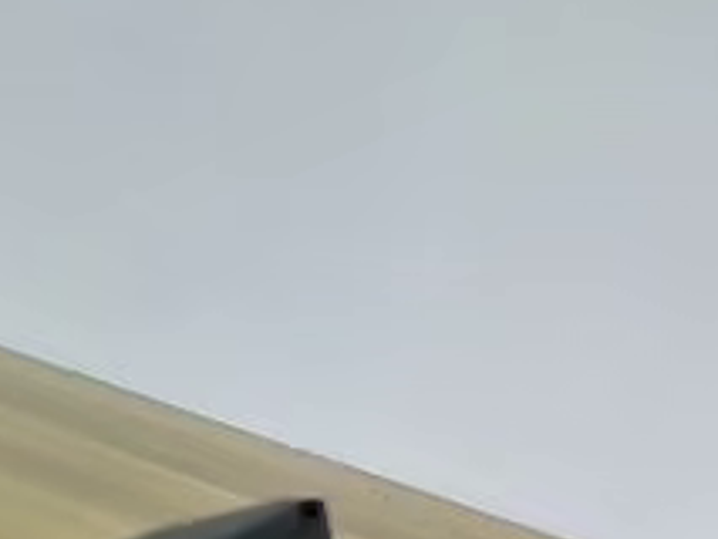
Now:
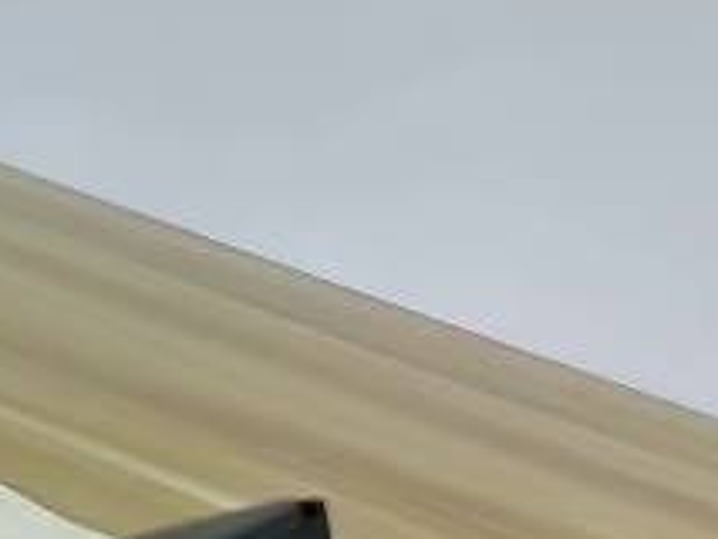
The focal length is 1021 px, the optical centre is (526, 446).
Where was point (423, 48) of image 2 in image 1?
[334, 213]
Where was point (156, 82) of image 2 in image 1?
[72, 243]
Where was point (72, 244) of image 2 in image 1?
out of view
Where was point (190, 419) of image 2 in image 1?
out of view
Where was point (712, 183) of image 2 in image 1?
[618, 342]
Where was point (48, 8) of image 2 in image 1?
out of view
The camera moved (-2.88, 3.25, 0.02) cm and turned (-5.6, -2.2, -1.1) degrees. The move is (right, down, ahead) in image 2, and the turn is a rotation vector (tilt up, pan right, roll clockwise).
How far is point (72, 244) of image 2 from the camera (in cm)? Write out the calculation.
In image 1: out of view, so can't triangulate
Depth ≈ 63.8 cm
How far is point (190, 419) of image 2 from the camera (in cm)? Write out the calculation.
In image 1: out of view, so can't triangulate
Depth ≈ 47.0 cm
